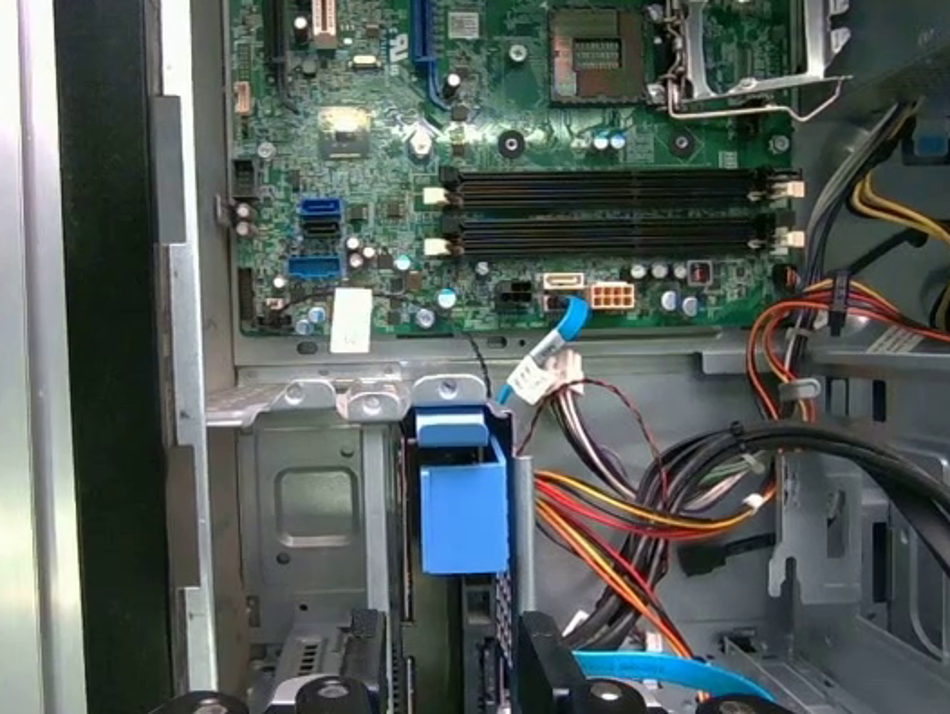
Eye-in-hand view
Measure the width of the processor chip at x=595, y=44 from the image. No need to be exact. 4 cm
